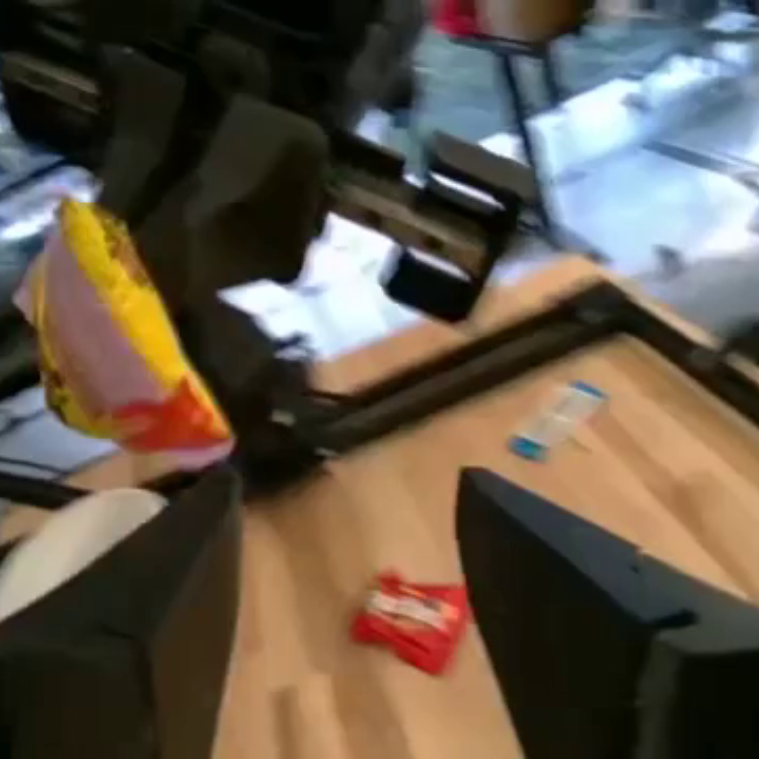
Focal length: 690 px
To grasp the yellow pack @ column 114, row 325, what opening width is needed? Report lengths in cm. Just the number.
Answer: 3.1
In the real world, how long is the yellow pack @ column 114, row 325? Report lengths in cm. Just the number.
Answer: 4.8
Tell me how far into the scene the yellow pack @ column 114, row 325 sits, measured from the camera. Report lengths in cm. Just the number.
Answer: 13.2
